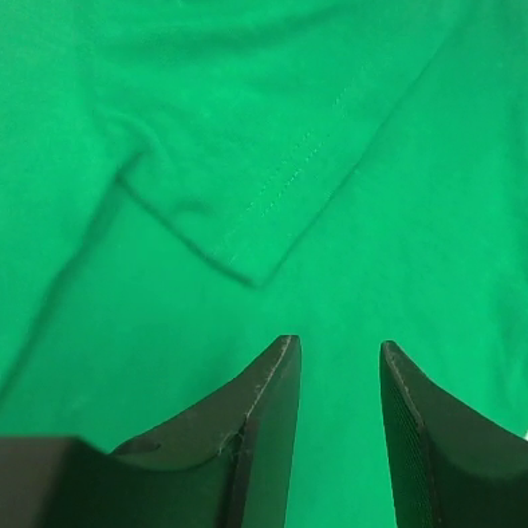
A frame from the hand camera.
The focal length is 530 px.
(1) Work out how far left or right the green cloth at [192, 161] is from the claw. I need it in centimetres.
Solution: Left: 5.4 centimetres.
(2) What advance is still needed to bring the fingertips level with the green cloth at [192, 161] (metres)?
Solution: About 0.077 metres.
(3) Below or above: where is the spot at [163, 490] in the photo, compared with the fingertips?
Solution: Below.
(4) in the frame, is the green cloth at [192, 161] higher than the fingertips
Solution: Yes.
